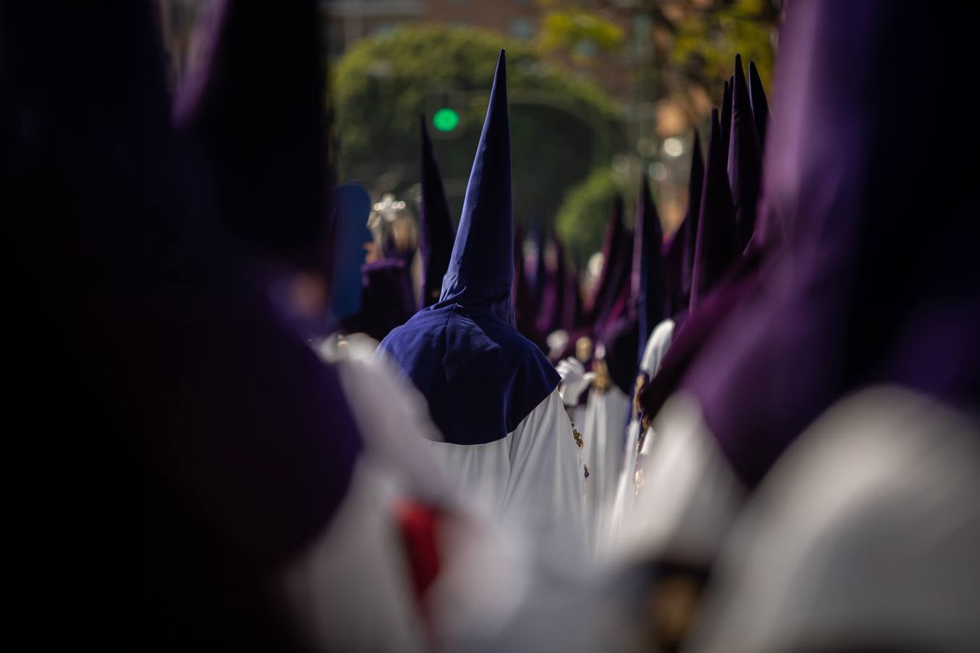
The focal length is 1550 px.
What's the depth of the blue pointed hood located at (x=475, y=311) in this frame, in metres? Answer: Looks like 4.591 metres.
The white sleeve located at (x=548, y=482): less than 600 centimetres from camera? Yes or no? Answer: yes
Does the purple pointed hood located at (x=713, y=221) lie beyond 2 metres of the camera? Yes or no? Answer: yes
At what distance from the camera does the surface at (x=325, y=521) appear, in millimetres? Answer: Somewhere near 2755 millimetres.
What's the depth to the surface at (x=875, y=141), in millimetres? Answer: Roughly 2836 millimetres.
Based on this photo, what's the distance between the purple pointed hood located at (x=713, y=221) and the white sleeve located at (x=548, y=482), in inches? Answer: That's roughly 36.2 inches.
